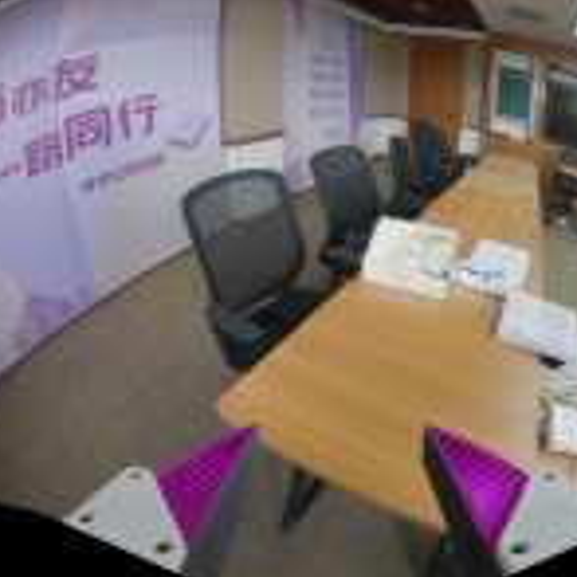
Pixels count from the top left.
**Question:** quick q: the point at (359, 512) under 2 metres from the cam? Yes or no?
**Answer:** Yes.

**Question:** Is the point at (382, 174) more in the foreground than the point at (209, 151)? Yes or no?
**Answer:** No.

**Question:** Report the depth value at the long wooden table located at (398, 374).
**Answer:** 0.59 metres.

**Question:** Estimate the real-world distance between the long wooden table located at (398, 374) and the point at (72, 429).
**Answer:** 1.58 metres.

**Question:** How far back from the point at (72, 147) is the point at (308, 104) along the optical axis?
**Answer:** 1.77 metres.

